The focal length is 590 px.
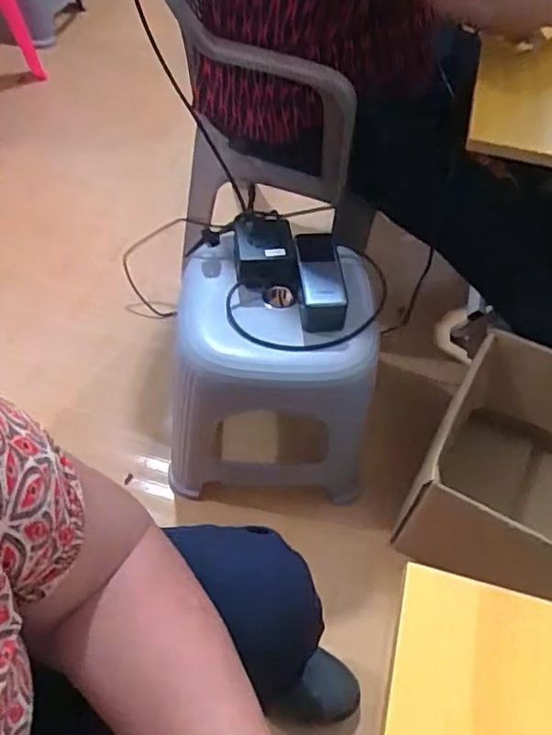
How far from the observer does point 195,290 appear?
74.6 centimetres

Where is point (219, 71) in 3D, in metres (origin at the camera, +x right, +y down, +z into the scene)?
(-0.068, -0.357, 0.710)

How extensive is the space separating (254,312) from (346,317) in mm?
111

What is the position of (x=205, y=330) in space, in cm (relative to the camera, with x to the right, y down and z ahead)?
(-8.6, -4.5, 72.1)

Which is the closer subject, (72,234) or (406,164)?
(406,164)

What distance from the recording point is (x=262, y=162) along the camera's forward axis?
841 millimetres

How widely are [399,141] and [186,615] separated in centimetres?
66.0

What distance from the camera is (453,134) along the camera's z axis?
77.8 centimetres

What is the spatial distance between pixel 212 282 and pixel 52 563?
0.493m

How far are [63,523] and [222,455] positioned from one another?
502 millimetres

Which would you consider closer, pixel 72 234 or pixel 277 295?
pixel 277 295

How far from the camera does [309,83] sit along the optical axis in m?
0.694

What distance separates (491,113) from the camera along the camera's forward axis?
0.856 meters

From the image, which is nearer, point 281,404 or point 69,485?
point 69,485

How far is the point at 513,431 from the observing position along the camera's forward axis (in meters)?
0.930

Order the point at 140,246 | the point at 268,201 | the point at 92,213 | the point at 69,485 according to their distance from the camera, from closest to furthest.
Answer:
1. the point at 69,485
2. the point at 268,201
3. the point at 140,246
4. the point at 92,213

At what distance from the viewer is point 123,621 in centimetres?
30.4

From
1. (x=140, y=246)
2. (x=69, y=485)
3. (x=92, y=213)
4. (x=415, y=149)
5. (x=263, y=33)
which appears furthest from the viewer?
(x=92, y=213)

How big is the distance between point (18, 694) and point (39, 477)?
9.2 centimetres

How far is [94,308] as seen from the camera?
101.5 cm

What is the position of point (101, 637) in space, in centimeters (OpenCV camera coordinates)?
(-8.9, 13.8, 30.1)

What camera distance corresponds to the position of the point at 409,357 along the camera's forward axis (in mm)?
1051

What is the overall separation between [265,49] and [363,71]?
1.364 ft
